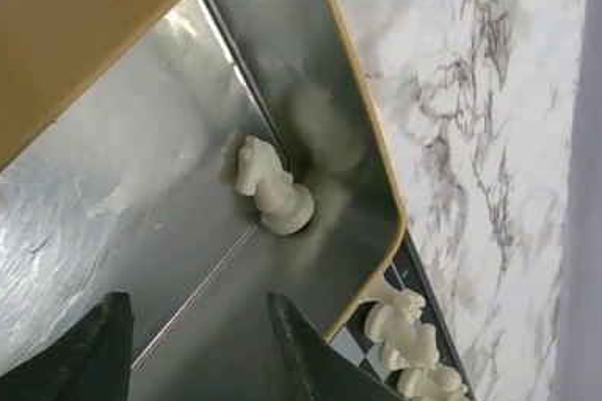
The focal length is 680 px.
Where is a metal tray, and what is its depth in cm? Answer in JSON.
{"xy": [112, 212], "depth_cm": 18.7}
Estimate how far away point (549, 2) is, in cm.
32.1
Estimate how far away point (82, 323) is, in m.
0.119
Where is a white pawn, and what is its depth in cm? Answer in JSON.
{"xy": [282, 199], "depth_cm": 21.3}
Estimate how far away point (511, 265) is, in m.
0.423
